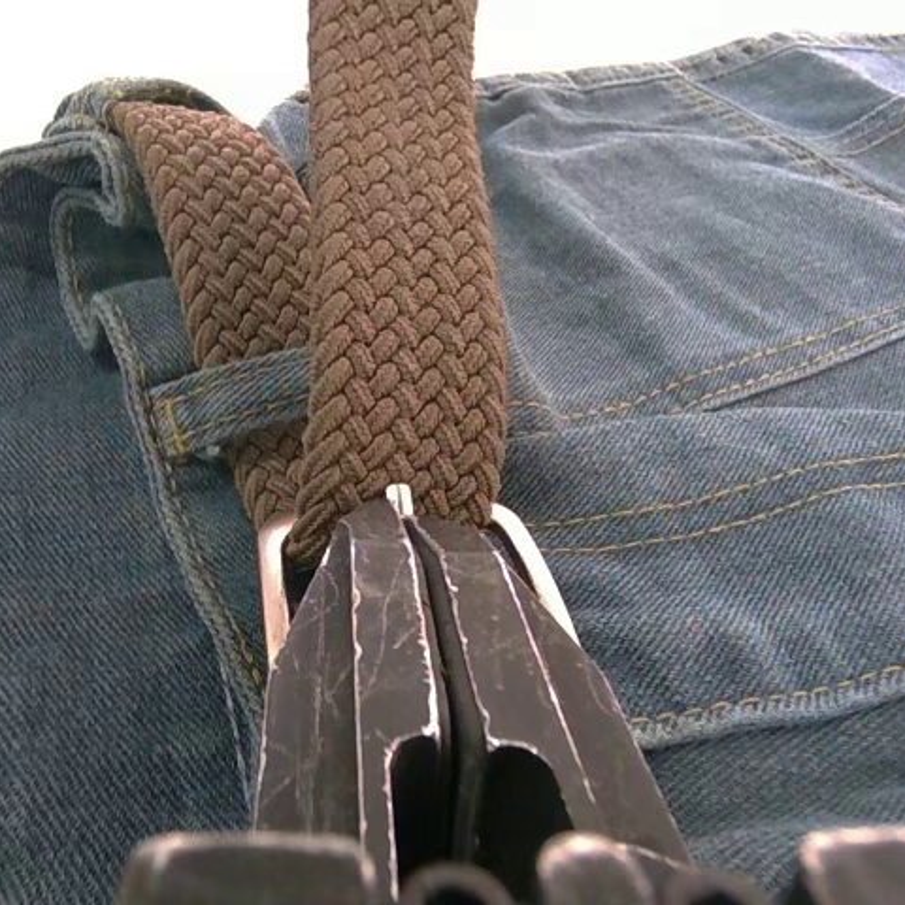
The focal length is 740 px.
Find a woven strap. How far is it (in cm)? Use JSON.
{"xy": [394, 306], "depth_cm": 10.6}
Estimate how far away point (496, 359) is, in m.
0.108
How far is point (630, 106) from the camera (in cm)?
24.2
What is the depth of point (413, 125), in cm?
11.8
